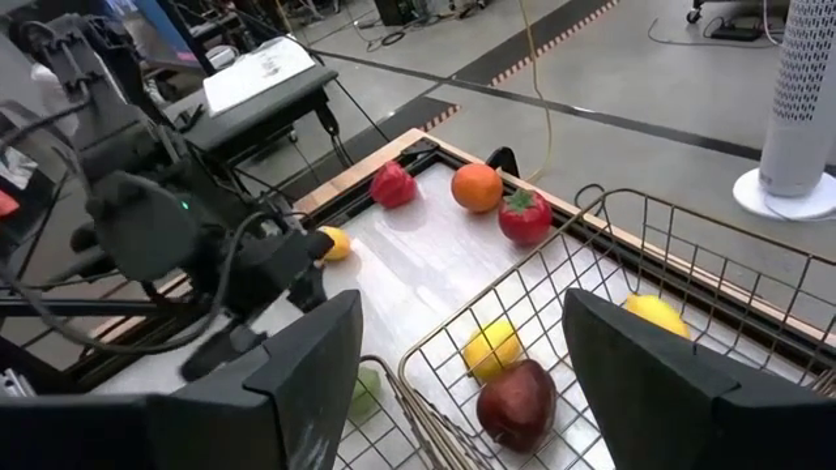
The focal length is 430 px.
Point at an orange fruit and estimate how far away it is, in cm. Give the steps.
Location: (477, 182)
Edge pixels: (452, 188), (502, 188)
Apparent span = 502 - 452 = 50 px
Physical span ≈ 7.5 cm
Depth = focal length × physical span / apparent span = 430 × 7.5 / 50 = 64.5 cm
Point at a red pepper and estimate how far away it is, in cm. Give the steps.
Location: (524, 209)
Edge pixels: (525, 189), (525, 243)
Apparent span = 243 - 189 = 54 px
Physical span ≈ 7.2 cm
Depth = focal length × physical span / apparent span = 430 × 7.2 / 54 = 57.3 cm
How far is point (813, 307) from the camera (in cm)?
122.5
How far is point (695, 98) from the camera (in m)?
2.309
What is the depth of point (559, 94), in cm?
284.5
